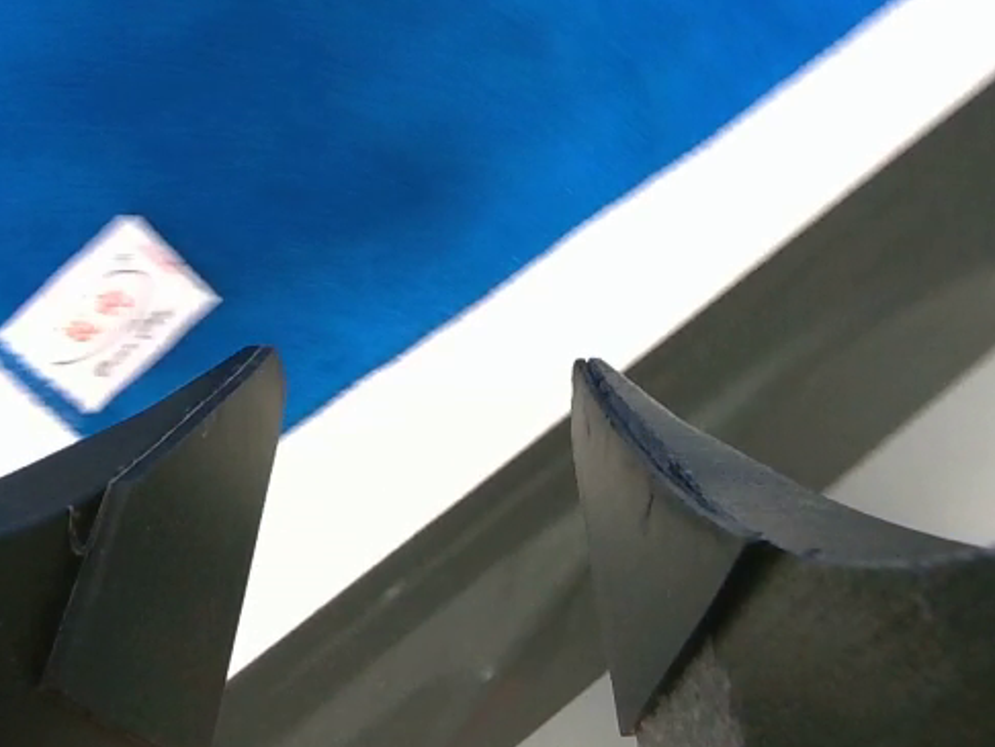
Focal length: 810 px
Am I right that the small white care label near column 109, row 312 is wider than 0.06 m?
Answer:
no
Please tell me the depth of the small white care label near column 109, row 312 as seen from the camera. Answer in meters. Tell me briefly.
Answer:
Roughly 0.166 m from the viewpoint.
